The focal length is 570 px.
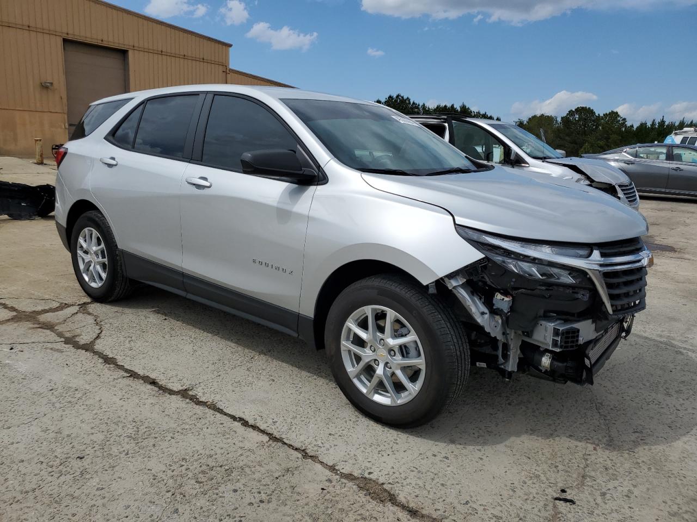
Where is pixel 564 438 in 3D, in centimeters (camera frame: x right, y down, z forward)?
(117, 96, 308)

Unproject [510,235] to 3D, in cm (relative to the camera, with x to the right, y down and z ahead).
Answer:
(77, -12, 271)

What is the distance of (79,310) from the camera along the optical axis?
4707 millimetres

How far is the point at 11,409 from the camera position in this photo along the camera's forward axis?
3105mm

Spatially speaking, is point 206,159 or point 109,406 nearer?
point 109,406

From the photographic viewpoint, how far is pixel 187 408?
10.5 ft

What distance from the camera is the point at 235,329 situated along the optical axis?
14.6ft

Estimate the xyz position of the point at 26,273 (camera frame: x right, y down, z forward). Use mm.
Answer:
(-3247, 124, 5766)

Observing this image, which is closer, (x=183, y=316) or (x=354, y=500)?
(x=354, y=500)

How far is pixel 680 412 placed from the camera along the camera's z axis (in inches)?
135

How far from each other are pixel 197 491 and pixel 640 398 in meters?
2.72

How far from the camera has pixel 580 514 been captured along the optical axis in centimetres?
247

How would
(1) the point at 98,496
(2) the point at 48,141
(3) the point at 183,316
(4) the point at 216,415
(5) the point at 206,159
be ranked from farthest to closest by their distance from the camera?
1. (2) the point at 48,141
2. (3) the point at 183,316
3. (5) the point at 206,159
4. (4) the point at 216,415
5. (1) the point at 98,496

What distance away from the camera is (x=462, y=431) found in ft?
10.2

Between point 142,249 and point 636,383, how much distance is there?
3.62 metres

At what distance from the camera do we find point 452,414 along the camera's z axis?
3281mm

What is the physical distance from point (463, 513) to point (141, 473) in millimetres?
1447

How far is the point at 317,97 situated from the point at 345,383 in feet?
6.61

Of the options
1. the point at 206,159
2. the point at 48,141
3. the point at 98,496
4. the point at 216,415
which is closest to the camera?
the point at 98,496

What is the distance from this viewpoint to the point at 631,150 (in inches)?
616

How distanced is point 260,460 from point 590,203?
2.24 m

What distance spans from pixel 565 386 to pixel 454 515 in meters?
1.62

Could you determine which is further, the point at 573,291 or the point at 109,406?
the point at 109,406
